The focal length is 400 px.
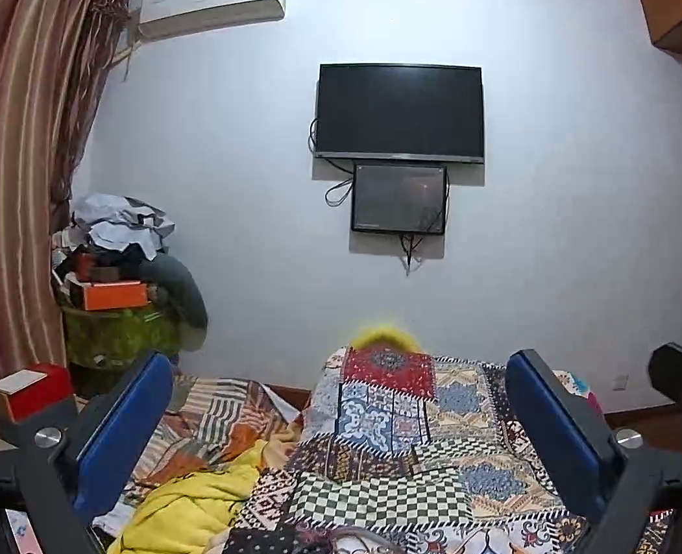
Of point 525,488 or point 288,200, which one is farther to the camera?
point 288,200

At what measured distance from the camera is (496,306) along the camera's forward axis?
168.7 centimetres

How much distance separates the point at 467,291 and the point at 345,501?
1.323m

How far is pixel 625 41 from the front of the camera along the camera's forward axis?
4.650 feet

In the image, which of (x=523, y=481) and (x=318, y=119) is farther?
(x=318, y=119)

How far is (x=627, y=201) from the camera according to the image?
1527 mm

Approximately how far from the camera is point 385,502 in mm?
524

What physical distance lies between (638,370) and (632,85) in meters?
1.463

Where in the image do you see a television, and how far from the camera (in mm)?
[400, 112], 1582 mm

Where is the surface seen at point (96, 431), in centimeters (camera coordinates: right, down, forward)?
(-5.9, 3.9, 7.9)

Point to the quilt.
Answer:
(390, 444)

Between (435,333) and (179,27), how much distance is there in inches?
80.51

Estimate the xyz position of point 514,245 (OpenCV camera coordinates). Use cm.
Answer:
(76.2, -12.7, 163.9)

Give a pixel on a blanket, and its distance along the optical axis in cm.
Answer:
(182, 516), 50.4 cm

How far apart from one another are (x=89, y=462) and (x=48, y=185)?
6.643 ft

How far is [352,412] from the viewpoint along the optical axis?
84.3 centimetres

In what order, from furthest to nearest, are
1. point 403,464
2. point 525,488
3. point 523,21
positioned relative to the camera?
point 523,21, point 403,464, point 525,488

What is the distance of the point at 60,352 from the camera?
58.13 inches

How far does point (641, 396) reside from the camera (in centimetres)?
162.2

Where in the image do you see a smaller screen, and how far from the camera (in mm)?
[398,198], 1617 mm

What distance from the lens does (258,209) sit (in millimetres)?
1782
